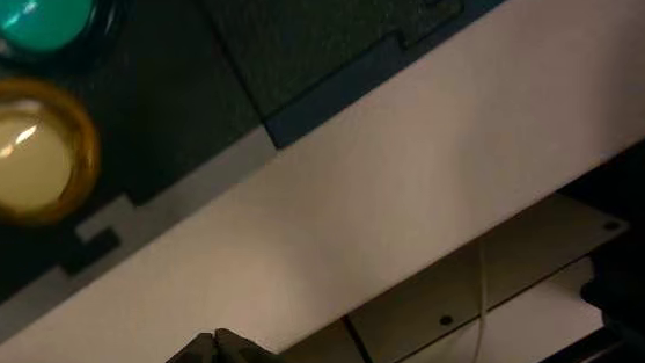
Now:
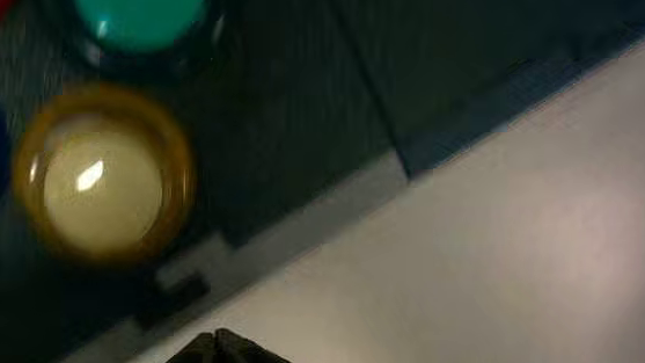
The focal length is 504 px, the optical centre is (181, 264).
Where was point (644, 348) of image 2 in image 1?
[484, 111]
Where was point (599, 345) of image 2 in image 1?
[435, 103]
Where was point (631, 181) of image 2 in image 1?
out of view
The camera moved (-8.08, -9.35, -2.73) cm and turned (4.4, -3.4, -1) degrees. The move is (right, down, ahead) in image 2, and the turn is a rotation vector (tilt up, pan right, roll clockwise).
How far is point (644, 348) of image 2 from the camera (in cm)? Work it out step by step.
Same point in image 1: (484, 111)
Lens distortion: small
Corrected for the turn = (484, 111) rotated by (-4.4, 3.4, 1) degrees = (522, 153)
Disparity in y = 153 - 348 = -195 px
Pixels from centre = 153 - 264 = -111 px
Depth = (focal length × move down - pixels from centre × move ahead) / disparity = (504 × (-9.35) - (-111) × (-2.73)) / (-195) = (-4712.4 - 303.03) / (-195) = -5015.43 / (-195) = 25.7 cm
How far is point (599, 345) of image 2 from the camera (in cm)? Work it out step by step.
Same point in image 1: (435, 103)
Lens distortion: small
Corrected for the turn = (435, 103) rotated by (-4.4, 3.4, 1) degrees = (470, 145)
Disparity in y = 145 - 345 = -200 px
Pixels from centre = 145 - 264 = -119 px
Depth = (focal length × move down - pixels from centre × move ahead) / disparity = (504 × (-9.35) - (-119) × (-2.73)) / (-200) = (-4712.4 - 324.87) / (-200) = -5037.27 / (-200) = 25.2 cm
